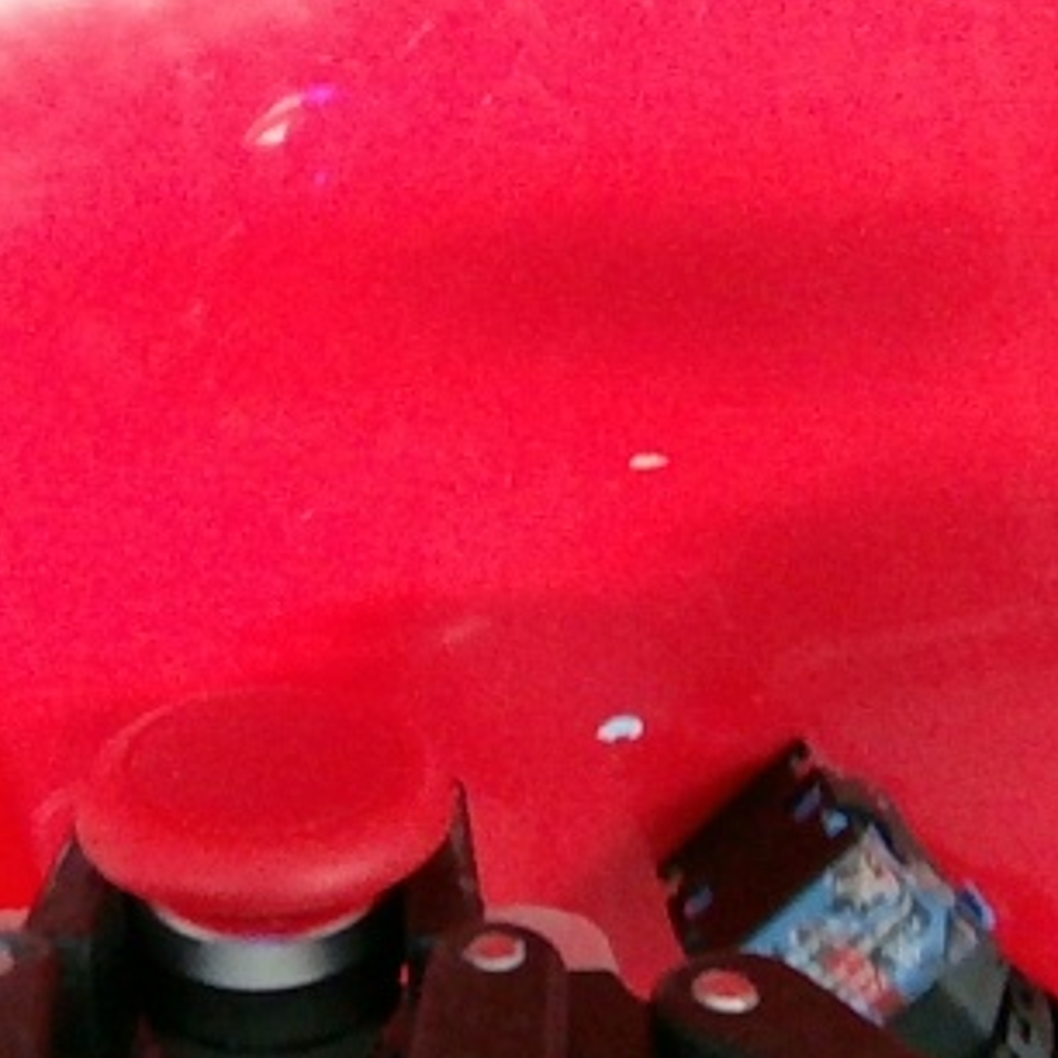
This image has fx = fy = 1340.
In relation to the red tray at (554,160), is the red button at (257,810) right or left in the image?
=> left
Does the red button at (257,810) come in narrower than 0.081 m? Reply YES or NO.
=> YES
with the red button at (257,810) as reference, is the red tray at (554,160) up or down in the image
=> up
